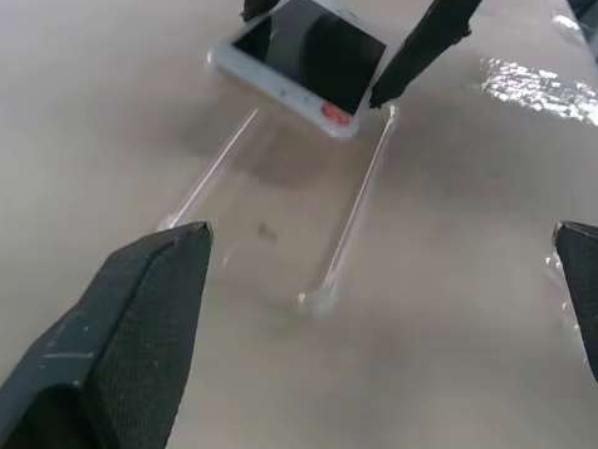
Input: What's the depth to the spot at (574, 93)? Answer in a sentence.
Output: The spot at (574, 93) appears at a camera distance of 0.281m.
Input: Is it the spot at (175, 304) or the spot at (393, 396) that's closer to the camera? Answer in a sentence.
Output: Looking at the spot at (175, 304) and the spot at (393, 396), the camera sits closer to the spot at (175, 304).
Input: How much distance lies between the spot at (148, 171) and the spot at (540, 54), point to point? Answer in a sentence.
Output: Between the spot at (148, 171) and the spot at (540, 54), the distance is 0.259m.
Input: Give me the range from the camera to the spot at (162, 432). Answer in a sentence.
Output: The picture puts the spot at (162, 432) at a depth of 0.076m.
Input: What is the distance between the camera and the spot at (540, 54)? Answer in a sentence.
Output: The depth at the spot at (540, 54) is 0.307m.
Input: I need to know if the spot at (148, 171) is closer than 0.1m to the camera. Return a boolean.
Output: False
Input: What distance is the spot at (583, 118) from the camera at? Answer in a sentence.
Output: The range from the camera to the spot at (583, 118) is 0.263m.
